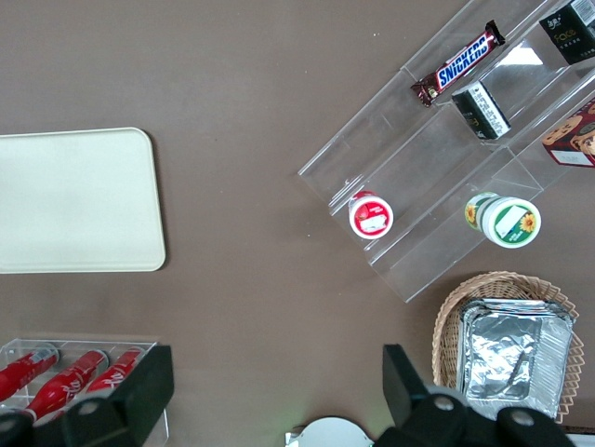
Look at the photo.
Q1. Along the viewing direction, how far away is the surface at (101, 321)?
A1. Roughly 68.9 centimeters from the viewpoint.

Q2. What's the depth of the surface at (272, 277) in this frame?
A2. Somewhere near 63.8 centimeters.

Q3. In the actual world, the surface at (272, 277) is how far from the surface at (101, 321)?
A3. Somewhere around 33.7 centimeters.

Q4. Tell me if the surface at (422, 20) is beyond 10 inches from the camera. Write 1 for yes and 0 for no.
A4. 1

